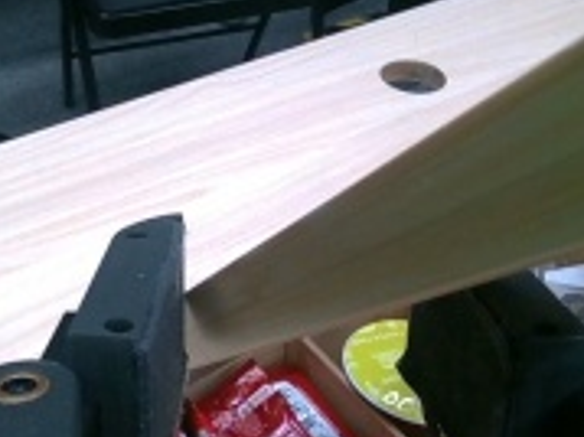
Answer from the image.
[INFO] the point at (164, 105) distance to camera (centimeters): 50.0
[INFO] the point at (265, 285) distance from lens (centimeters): 9.1
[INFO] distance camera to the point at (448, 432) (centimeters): 9.4
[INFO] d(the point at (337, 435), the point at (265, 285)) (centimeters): 14.7
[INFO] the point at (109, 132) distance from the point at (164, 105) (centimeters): 4.8
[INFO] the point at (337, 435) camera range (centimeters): 22.4
